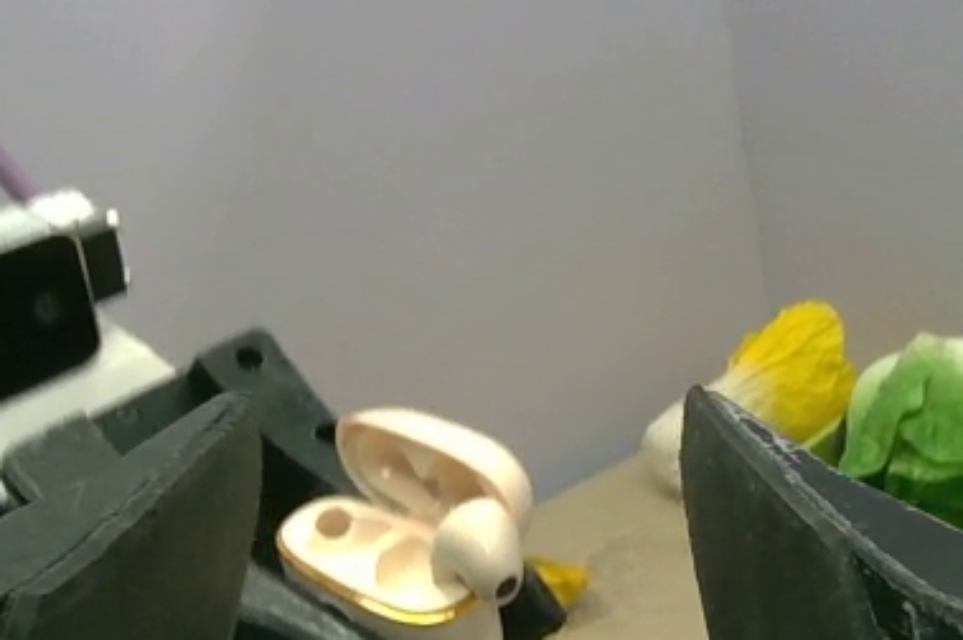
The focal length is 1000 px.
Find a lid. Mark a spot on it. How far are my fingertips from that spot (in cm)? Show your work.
Where the fingertips would meet: at (465, 412), depth ~ 14.9 cm
Lid: at (412, 460), depth ~ 20.4 cm
Ahead = object depth - fingertip depth = 20.4 - 14.9 = 5.5 cm
Right of the fingertips ~ -1.1 cm
Down from the fingertips ~ 1.6 cm
Distance = sqrt(ahead**2 + right**2 + down**2) = sqrt(5.5**2 + (-1.1)**2 + 1.6**2) = 5.8 cm
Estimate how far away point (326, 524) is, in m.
0.205
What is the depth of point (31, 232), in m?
0.246
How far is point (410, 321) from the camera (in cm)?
87.7
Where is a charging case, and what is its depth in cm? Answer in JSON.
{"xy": [362, 554], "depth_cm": 19.4}
